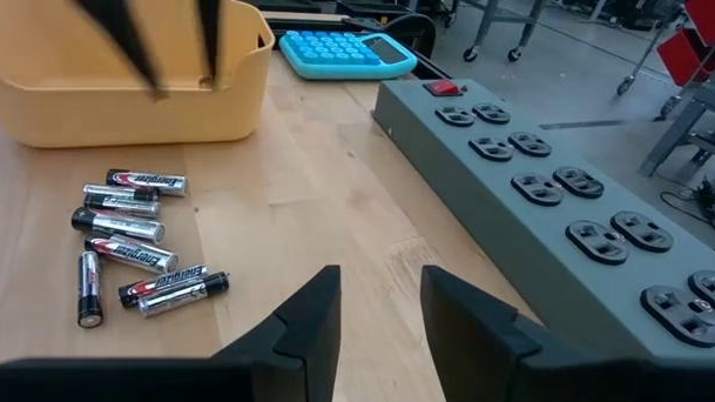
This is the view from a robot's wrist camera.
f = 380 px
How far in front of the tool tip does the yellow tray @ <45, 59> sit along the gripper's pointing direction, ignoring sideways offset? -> ~25.5 cm
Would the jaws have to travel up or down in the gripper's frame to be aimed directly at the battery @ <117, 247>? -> down
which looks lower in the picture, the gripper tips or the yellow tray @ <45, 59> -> the gripper tips
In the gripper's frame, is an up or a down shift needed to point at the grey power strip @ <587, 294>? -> down
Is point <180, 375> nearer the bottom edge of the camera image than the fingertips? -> yes
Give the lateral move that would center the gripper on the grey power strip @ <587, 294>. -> right by 10.9 cm
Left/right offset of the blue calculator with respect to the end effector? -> left by 3.3 cm
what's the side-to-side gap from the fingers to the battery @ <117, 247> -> left by 13.5 cm
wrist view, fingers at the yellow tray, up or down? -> up
